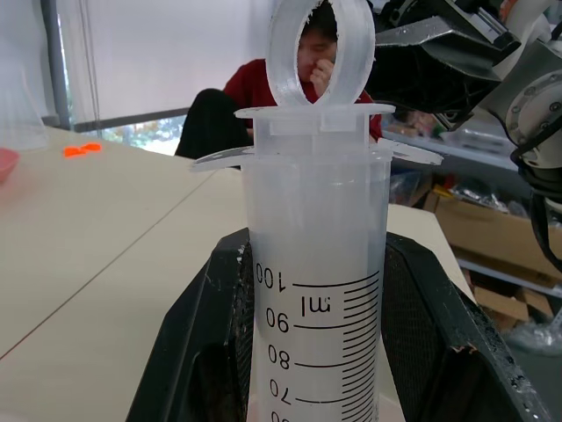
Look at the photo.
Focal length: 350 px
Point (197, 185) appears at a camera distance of 55.0 cm.
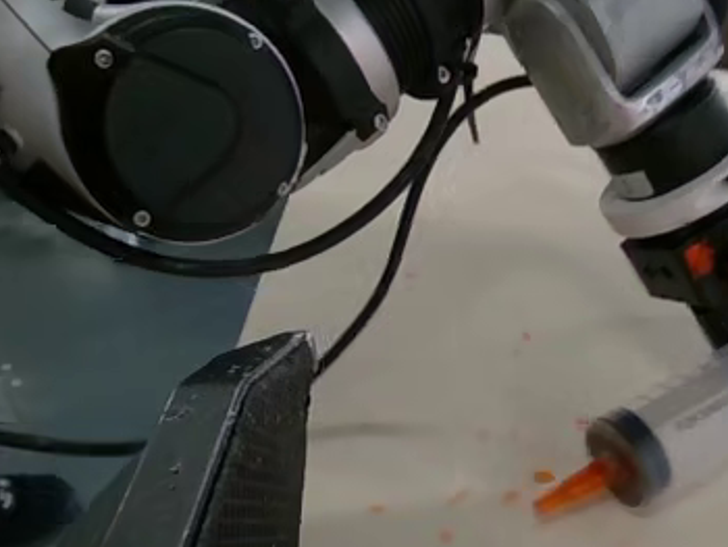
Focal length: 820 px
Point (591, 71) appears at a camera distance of 24.9 cm.
